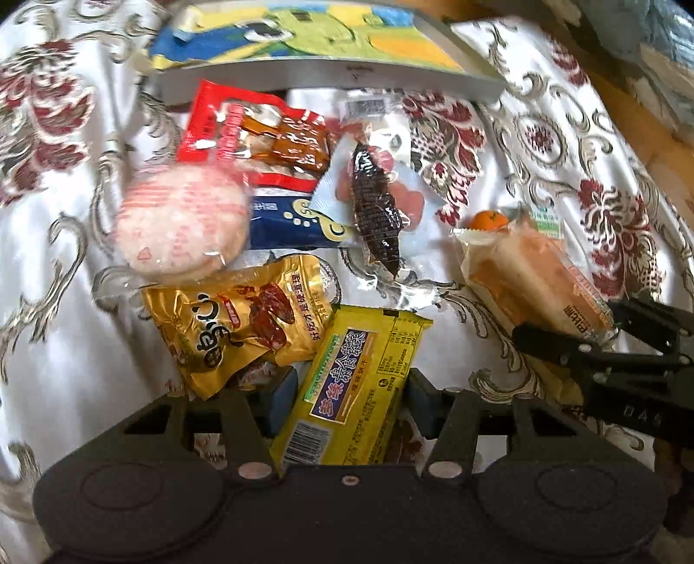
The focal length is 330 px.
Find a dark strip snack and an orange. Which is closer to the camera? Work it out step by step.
Dark strip snack: pixel (375, 208), depth ≈ 19.4 cm
Orange: pixel (488, 219), depth ≈ 23.6 cm
Comparison: 19.4 < 23.6
Closer: dark strip snack
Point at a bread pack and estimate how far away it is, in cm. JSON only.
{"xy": [534, 278], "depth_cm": 16.1}
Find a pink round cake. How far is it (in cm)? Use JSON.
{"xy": [182, 221], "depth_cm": 13.8}
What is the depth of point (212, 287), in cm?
15.6
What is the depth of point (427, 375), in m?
0.172
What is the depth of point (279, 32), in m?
0.277
